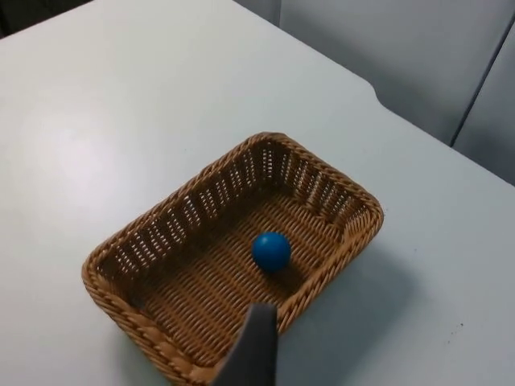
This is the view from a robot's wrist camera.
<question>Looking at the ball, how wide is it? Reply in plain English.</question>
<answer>My estimate is 1.7 inches.</answer>
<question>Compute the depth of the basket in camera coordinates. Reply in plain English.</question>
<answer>Maybe 22.4 inches.</answer>
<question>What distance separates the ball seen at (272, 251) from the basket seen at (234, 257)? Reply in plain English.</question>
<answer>approx 2.3 inches</answer>
